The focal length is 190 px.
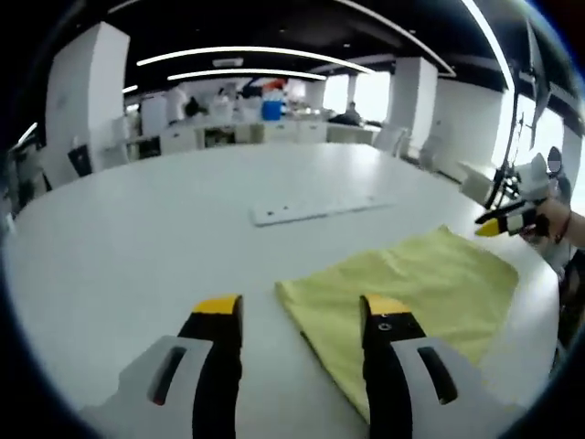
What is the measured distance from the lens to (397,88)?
338.9cm

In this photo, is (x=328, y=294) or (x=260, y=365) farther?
(x=328, y=294)

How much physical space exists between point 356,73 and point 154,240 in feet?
21.492

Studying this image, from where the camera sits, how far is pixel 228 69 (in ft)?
15.161

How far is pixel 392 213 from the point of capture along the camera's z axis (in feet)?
1.213

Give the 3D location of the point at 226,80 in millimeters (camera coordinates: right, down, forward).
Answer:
(-2336, -4281, 4767)

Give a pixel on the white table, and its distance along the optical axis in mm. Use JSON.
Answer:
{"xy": [137, 247], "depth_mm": 221}

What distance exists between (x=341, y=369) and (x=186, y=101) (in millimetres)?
4797

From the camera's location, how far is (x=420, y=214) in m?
0.378

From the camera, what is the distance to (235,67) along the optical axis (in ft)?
15.473

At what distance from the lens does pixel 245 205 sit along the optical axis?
352 millimetres

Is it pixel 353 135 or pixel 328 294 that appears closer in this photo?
pixel 328 294

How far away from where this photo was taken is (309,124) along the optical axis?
7.122 ft

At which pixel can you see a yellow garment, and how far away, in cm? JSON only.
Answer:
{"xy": [416, 288], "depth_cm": 19.9}

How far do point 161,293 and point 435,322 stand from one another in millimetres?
314

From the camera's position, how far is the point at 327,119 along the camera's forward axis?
2.434 m

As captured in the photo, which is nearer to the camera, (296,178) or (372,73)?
(296,178)

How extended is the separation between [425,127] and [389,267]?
4.679m

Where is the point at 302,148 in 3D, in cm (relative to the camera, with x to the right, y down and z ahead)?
(1.0, -28.4, 80.3)

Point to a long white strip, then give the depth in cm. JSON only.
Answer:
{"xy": [311, 210], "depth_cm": 35.1}
